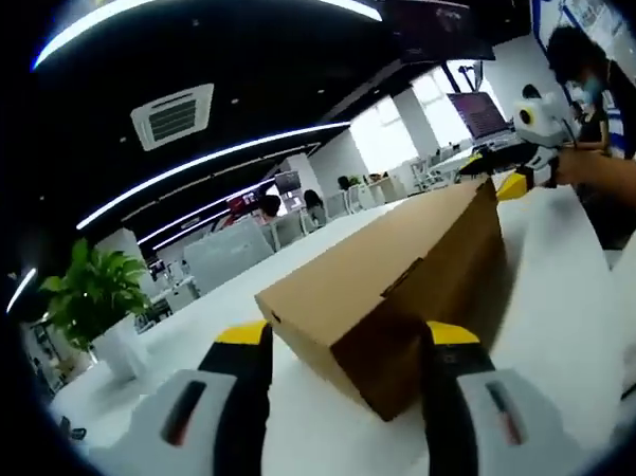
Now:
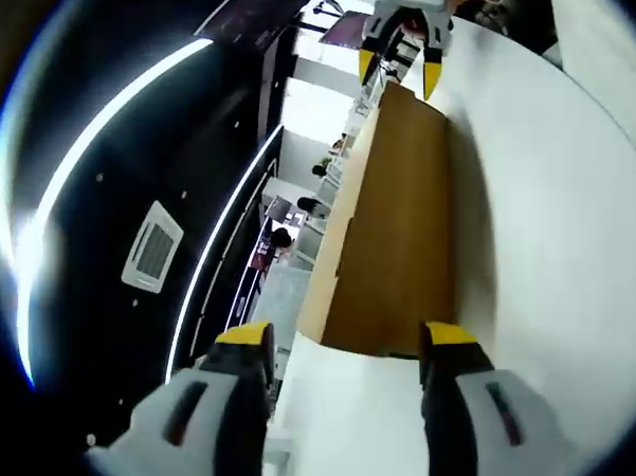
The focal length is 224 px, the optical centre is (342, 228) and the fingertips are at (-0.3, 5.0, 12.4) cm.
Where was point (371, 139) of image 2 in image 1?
[457, 215]
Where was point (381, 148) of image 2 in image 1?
[458, 227]
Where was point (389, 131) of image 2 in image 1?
[470, 219]
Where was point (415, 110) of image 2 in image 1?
[492, 213]
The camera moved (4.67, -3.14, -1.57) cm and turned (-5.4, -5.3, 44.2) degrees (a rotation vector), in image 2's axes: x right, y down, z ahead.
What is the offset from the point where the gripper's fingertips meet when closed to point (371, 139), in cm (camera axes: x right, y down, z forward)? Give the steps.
In image 1: (457, 215)
Lens distortion: too large to triangulate
Depth ~ 18.1 cm
Right of the camera ~ 2.5 cm
Down from the camera ~ -7.8 cm
Offset = (right, down, depth) - fingertips = (2.5, -7.8, 18.1) - (-0.3, 5.0, 12.4) = (2.8, -12.8, 5.7) cm
Between the fingers? no
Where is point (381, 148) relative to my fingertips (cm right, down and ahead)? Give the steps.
In image 1: (458, 227)
Lens distortion: too large to triangulate
Depth ~ 18.0 cm
Right of the camera ~ 3.3 cm
Down from the camera ~ -6.8 cm
Offset = (right, down, depth) - fingertips = (3.3, -6.8, 18.0) - (-0.3, 5.0, 12.4) = (3.6, -11.8, 5.6) cm
Between the fingers? no
